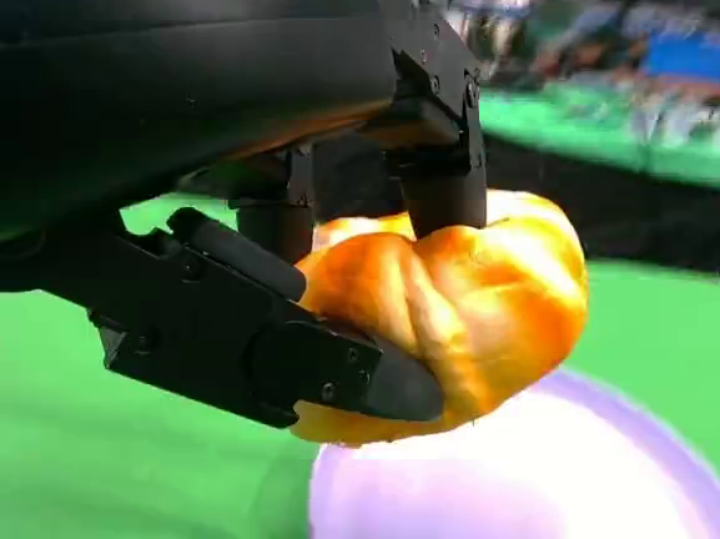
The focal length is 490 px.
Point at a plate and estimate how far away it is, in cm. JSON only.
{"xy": [563, 477], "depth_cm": 26.2}
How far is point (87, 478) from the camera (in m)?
0.234
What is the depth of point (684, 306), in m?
0.470
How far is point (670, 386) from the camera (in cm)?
34.8
